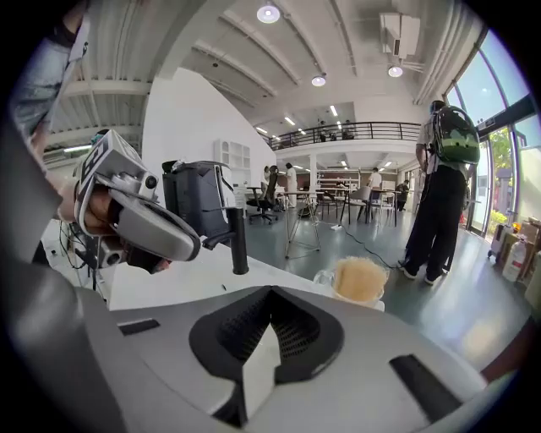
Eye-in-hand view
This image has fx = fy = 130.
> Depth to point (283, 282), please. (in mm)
309
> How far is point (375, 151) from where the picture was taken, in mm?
4022
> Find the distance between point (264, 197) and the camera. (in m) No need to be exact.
2.46
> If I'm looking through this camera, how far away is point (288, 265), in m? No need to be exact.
1.19
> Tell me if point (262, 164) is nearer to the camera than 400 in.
Yes
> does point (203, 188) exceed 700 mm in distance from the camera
Yes
